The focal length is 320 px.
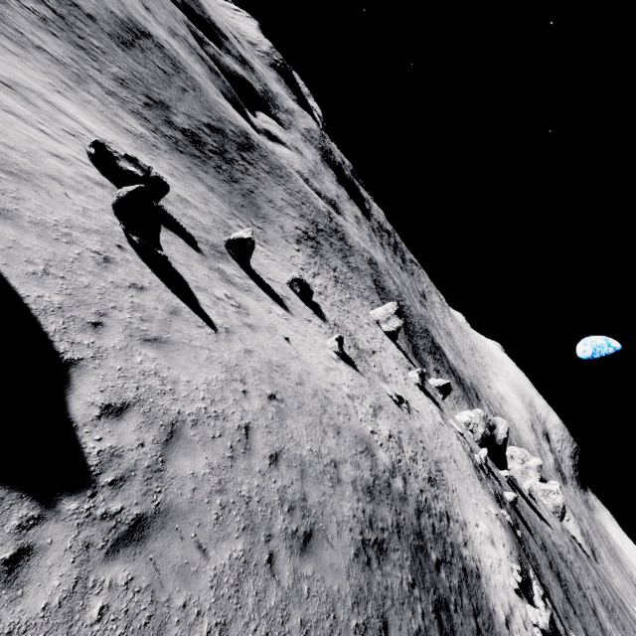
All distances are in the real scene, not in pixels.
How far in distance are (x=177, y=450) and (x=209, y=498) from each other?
1.06m

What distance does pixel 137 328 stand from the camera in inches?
294

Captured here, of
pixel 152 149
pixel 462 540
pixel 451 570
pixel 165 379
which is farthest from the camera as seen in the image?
pixel 152 149

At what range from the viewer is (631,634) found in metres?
63.4

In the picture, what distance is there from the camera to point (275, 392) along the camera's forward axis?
35.5ft

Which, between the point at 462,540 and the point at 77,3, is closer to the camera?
the point at 462,540

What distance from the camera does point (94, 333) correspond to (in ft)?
20.8

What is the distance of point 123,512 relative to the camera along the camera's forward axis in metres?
4.61

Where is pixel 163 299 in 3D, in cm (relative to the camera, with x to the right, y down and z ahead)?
(-448, -53, 921)

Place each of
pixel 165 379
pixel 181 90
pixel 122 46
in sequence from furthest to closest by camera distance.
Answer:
1. pixel 181 90
2. pixel 122 46
3. pixel 165 379

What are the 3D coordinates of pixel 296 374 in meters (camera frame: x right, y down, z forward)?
(-0.92, 2.42, 13.72)

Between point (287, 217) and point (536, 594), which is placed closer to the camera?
point (536, 594)

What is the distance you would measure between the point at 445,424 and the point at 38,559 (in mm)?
39826

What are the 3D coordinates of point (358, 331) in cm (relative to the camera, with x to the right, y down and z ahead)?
(496, 165, 3916)

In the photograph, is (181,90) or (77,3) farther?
(181,90)

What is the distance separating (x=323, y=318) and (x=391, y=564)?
859 inches

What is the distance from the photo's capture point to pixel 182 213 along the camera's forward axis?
65.0ft

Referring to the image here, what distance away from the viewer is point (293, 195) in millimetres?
61656

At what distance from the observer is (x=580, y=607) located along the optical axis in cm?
4022

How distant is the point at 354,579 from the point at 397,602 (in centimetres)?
217

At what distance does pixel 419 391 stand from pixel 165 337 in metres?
39.1

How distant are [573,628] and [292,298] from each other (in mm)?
42039

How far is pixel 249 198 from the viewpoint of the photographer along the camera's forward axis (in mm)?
41781
